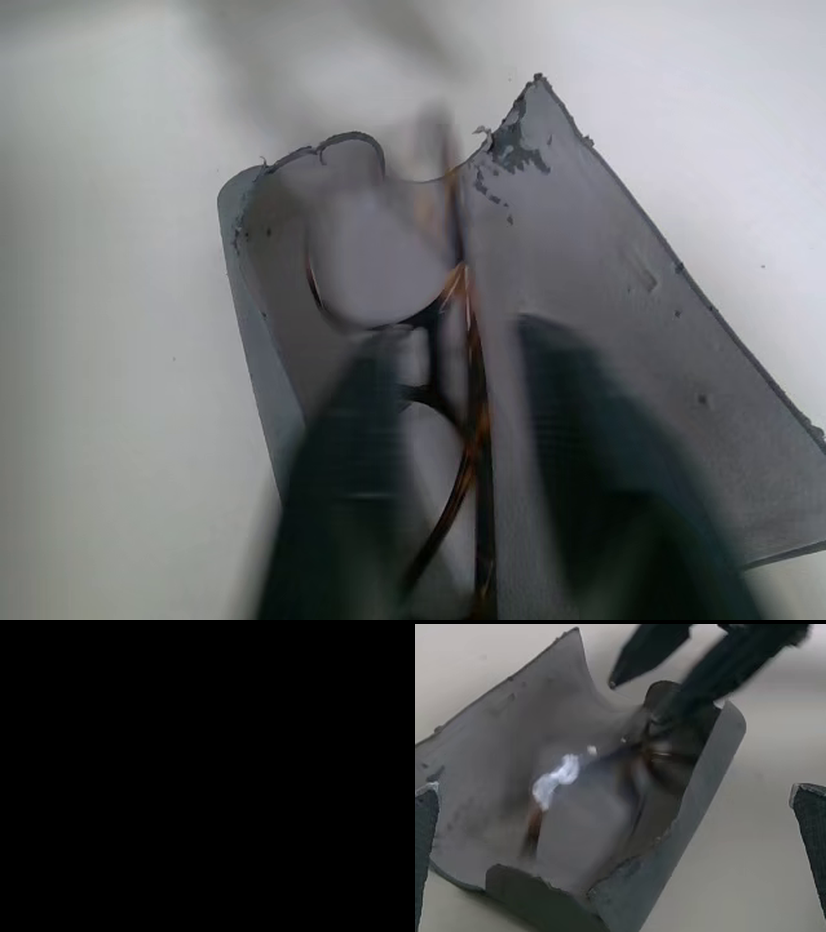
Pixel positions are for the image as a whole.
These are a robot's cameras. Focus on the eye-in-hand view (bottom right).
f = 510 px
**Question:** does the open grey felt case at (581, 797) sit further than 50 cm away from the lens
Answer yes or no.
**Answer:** No.

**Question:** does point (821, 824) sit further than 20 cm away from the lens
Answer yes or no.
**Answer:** No.

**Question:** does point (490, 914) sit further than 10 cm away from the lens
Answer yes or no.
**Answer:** Yes.

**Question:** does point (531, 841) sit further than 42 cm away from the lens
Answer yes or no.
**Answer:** No.

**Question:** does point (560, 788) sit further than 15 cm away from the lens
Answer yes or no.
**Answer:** Yes.

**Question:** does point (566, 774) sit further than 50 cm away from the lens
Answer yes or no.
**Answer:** No.

